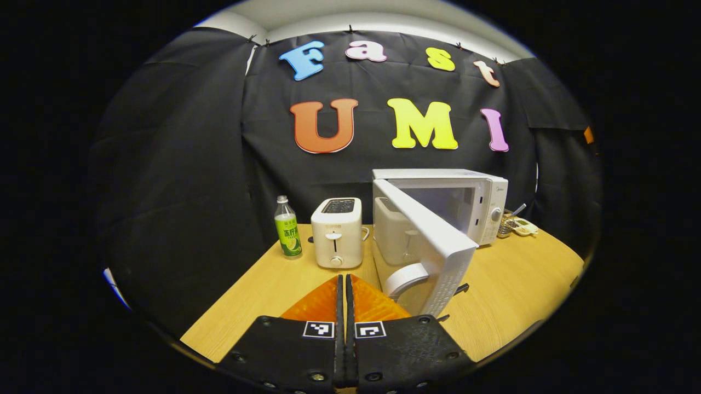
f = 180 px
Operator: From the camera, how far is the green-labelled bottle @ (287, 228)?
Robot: 0.436 m
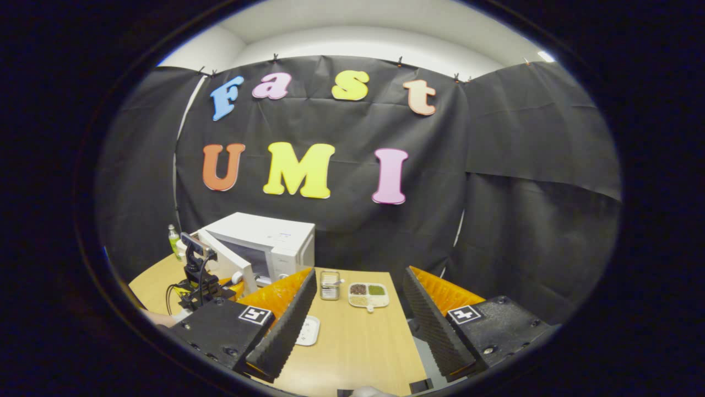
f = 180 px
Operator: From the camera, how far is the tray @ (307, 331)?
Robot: 0.385 m
